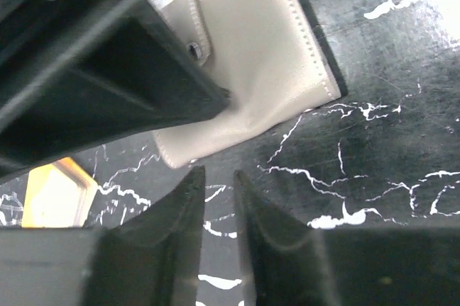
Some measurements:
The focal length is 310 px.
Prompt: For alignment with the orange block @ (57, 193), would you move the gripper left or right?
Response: left

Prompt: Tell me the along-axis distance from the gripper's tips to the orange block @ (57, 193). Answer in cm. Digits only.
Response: 4.1

